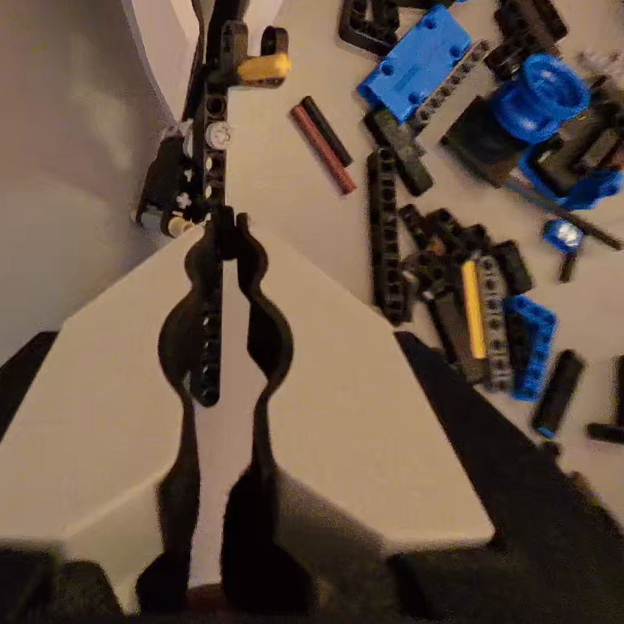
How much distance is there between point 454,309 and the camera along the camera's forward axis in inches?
9.02

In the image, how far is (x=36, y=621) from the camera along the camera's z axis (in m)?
0.050

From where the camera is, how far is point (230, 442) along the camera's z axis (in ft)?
0.633

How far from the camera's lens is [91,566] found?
5.8 cm

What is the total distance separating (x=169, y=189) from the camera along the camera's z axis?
0.506 feet

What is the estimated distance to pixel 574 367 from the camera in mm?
253

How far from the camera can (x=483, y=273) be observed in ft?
0.773
